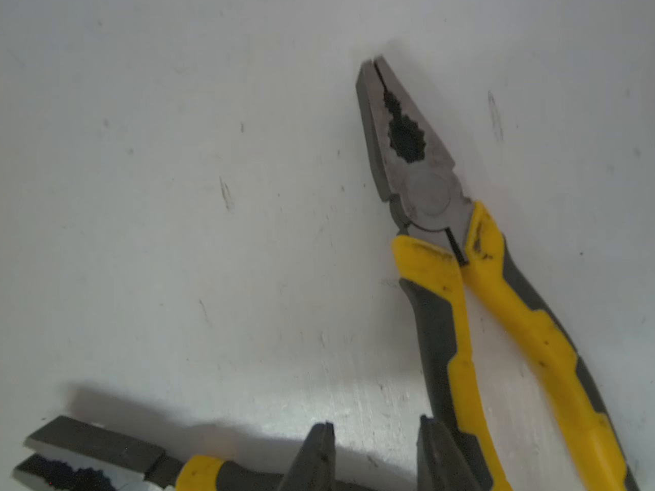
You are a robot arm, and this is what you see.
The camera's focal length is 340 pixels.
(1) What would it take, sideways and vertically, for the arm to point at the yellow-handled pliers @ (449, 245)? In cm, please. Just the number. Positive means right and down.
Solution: (3, -4)
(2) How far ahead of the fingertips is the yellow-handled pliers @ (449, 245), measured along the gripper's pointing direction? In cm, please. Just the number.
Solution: 3
